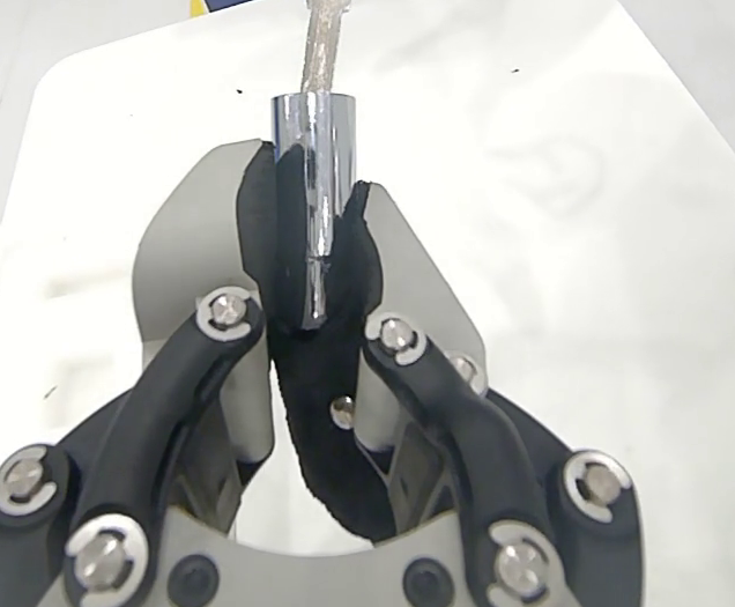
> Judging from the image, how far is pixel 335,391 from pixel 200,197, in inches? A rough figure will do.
about 2 in
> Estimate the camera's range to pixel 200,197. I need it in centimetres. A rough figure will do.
about 10 cm
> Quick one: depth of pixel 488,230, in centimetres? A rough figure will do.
about 40 cm
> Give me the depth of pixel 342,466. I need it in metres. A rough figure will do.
about 0.11 m
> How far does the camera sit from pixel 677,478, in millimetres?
about 325 mm
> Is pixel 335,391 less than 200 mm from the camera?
yes
